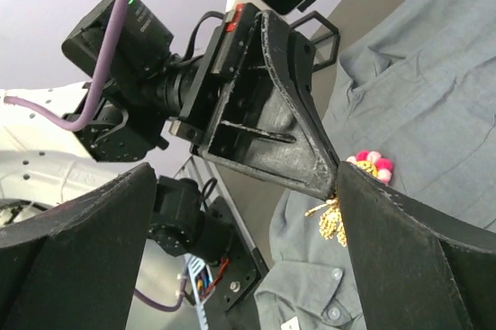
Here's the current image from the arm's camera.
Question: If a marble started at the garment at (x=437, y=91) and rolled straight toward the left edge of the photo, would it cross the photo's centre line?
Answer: yes

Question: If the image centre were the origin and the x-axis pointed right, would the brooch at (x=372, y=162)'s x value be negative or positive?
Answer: positive

